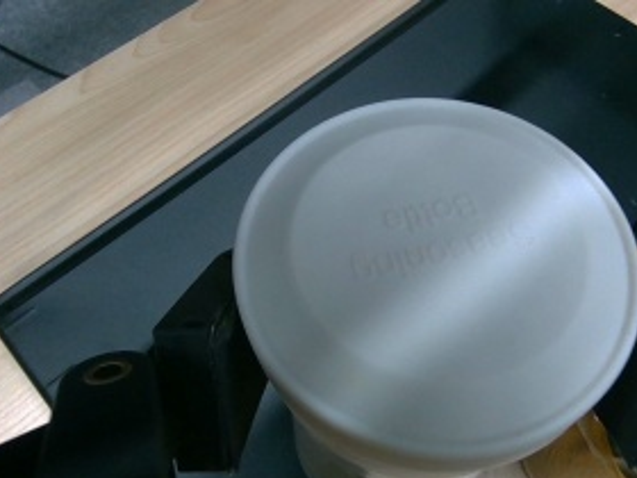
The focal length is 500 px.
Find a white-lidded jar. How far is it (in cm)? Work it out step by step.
Location: (440, 274)
Edge pixels: (265, 365), (622, 215)
Size in pixels = √((622 − 265)² + (365 − 215)²) = 387 px
True size ≈ 6.3 cm
Distance = focal length × true size / size in pixels = 500 × 6.3 / 387 = 8.1 cm
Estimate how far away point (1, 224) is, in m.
0.286
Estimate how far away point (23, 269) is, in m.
0.274
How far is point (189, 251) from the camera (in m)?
0.277
